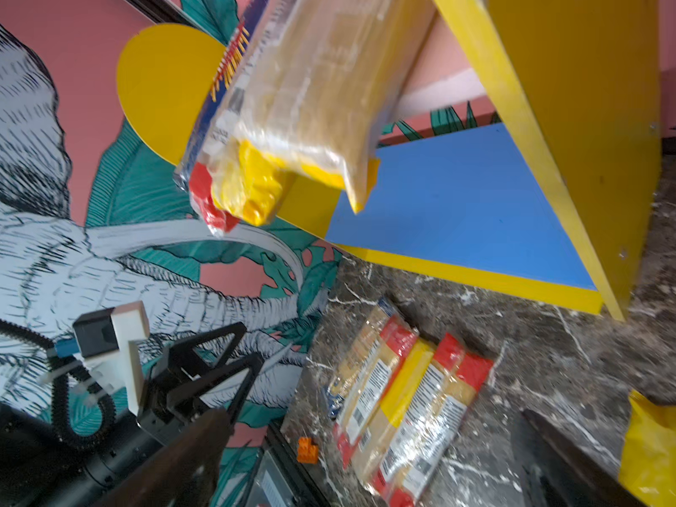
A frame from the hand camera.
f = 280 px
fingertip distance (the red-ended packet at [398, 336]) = 45.0 centimeters
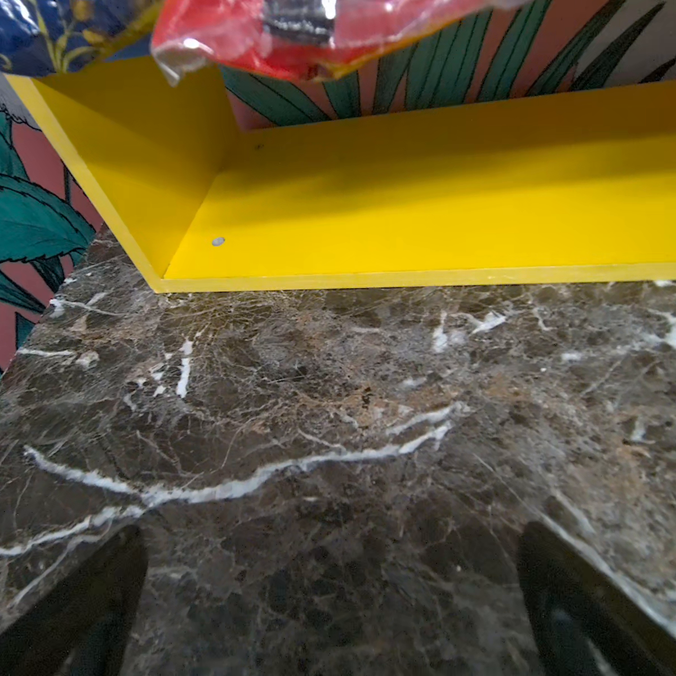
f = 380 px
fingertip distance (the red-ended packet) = 11.5 centimeters
